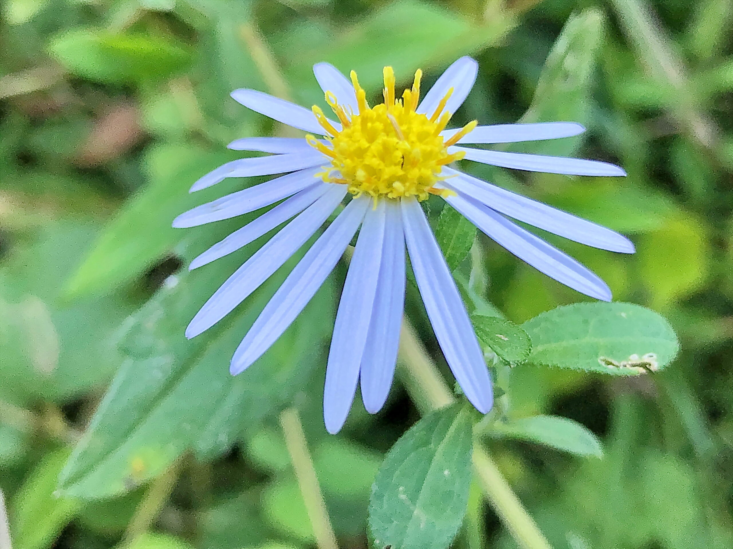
The estimate for the length of the pale blue petal near (x=354, y=320) is 1.4 centimeters.
The distance separating the flower head near (x=389, y=222) and the pale blue petal near (x=354, y=320) is roughly 0.9 centimeters.
Going straight from the green leaf near (x=191, y=385) to the leaf with hole near (x=602, y=338) covers 3.1 centimeters.
The physical width of the flower head near (x=389, y=222) comes out to 2.9 centimeters.
